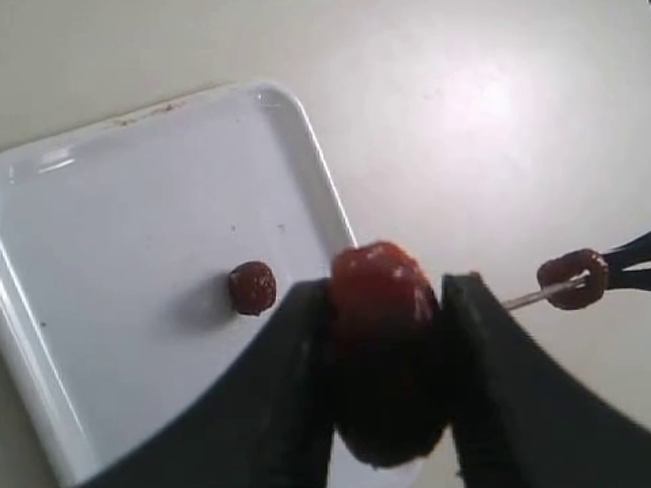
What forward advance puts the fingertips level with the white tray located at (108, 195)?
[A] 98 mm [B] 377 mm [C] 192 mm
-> [C]
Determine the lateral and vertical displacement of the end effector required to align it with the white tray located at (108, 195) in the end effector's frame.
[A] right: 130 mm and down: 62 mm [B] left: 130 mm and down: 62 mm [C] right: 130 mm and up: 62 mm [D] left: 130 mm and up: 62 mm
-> [B]
